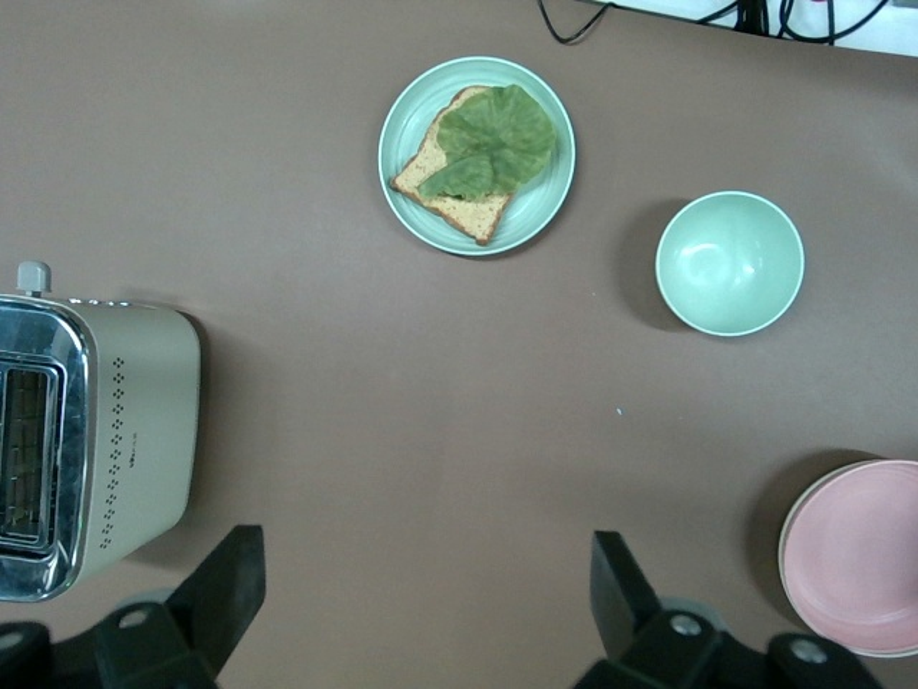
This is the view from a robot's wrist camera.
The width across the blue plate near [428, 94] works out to 198 mm.
